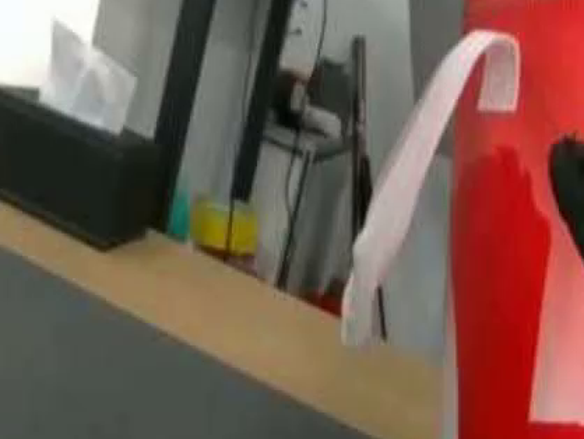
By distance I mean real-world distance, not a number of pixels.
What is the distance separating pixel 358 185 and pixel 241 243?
170.4 centimetres

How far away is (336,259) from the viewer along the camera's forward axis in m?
3.15

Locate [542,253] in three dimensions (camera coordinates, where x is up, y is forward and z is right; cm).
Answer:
(-0.9, 25.0, 8.7)

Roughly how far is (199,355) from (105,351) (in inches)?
3.59

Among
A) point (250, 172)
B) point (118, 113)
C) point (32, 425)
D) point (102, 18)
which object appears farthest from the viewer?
point (250, 172)

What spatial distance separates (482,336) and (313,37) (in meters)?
2.61

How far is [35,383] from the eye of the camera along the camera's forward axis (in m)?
0.49

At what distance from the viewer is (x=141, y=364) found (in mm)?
567

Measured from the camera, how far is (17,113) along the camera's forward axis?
0.78m

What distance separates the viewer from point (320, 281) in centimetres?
315.5

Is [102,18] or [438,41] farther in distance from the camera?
[438,41]

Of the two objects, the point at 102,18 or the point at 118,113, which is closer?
the point at 118,113

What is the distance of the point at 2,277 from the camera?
612mm

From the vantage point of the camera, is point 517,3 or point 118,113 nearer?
point 517,3

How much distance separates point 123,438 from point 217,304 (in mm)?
292

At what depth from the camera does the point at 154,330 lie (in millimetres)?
632

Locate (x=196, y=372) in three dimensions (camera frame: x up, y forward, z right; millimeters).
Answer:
(-99, 593, -84)

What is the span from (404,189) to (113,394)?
305 millimetres

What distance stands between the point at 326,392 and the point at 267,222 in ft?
4.47

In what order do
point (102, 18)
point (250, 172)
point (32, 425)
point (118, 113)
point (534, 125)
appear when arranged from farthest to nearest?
point (250, 172) > point (102, 18) > point (118, 113) > point (32, 425) > point (534, 125)

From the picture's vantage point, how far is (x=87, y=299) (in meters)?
0.63

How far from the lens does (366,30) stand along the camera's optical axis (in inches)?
116.17

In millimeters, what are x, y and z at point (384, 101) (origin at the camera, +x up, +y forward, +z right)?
(380, 2954, 389)
